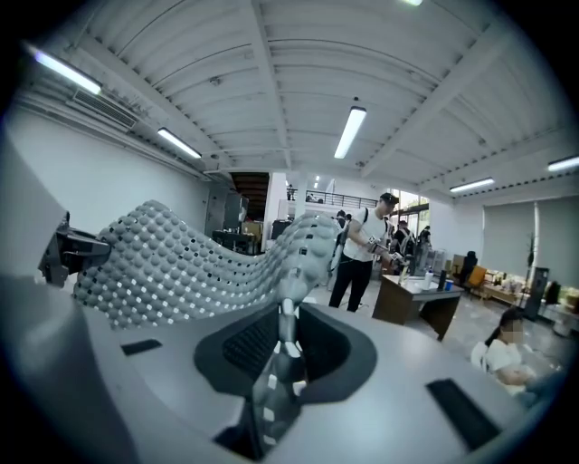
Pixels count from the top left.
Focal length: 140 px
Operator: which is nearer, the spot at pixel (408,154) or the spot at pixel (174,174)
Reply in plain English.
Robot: The spot at pixel (408,154), I think.
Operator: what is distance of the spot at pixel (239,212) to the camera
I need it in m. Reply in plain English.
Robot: 3.56 m or so.
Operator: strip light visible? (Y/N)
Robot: Y.
